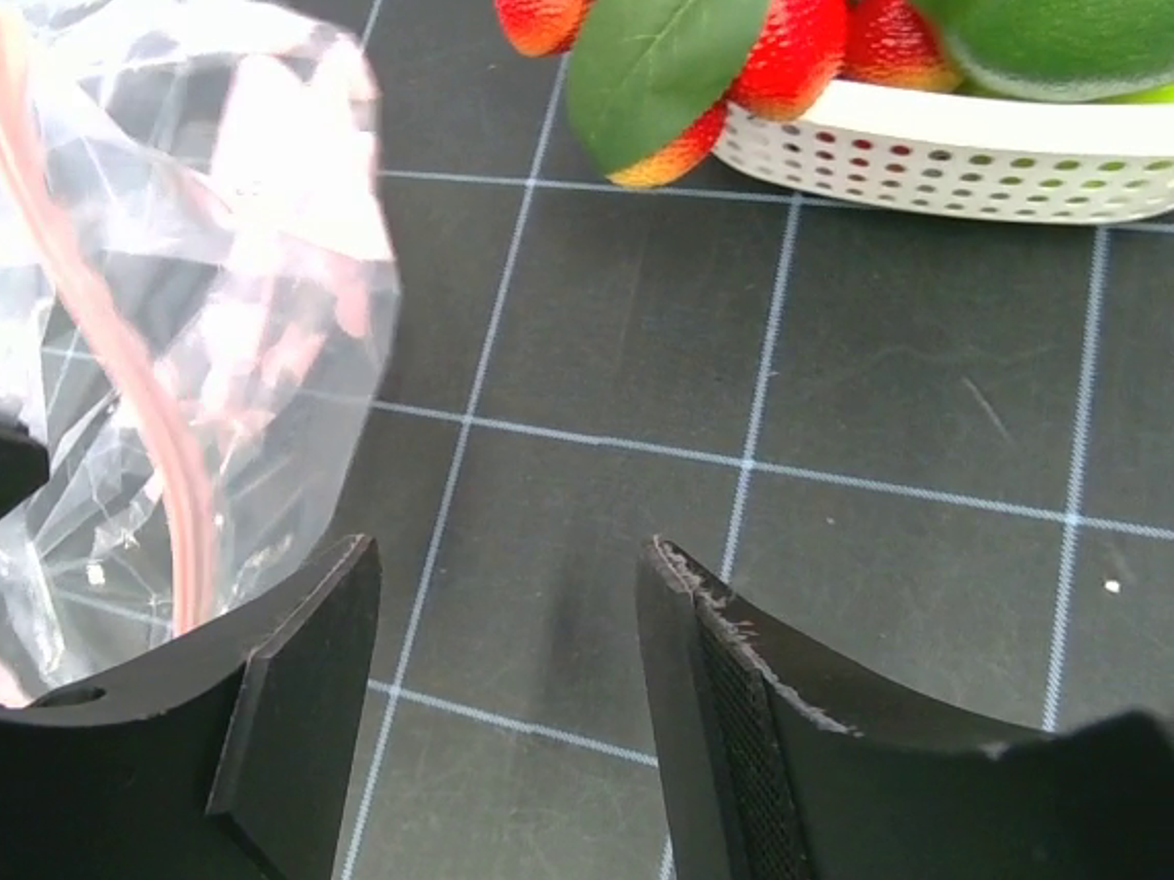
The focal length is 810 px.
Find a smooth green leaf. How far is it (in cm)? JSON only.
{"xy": [665, 42], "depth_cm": 20.3}
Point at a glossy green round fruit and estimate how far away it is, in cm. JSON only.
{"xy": [1043, 38], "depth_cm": 18.4}
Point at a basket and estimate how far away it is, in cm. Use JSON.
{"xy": [1117, 151], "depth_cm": 20.3}
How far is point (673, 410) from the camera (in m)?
0.301
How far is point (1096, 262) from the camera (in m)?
0.276
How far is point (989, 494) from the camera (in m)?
0.266
